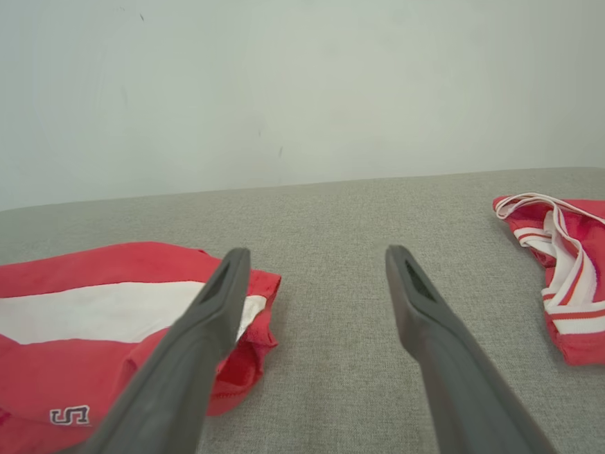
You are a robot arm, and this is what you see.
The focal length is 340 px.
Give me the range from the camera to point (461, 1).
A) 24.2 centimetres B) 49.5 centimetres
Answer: B) 49.5 centimetres
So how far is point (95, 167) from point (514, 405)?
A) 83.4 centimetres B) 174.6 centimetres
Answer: A) 83.4 centimetres
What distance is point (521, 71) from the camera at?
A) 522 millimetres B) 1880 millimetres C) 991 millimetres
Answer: A) 522 millimetres
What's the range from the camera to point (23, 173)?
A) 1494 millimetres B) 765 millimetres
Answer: B) 765 millimetres
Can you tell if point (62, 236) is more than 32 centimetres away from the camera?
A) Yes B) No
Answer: A) Yes
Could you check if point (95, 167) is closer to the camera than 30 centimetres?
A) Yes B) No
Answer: B) No
